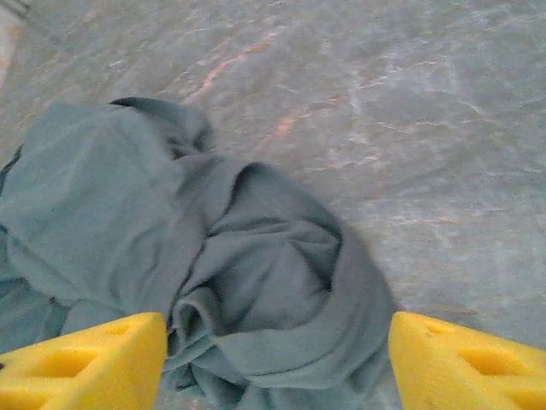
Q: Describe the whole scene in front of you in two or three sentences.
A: A crumpled grey-blue piece of fabric, possibly a garment, lies on a grey stone-like surface with pale and rusty veins. Two yellow gripper fingers reach in from the lower left and lower right, on either side of part of the fabric.
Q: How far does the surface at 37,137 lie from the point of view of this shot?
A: 12.9 in
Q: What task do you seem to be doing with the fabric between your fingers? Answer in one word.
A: Grasping
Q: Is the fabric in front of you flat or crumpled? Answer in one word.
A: Crumpled
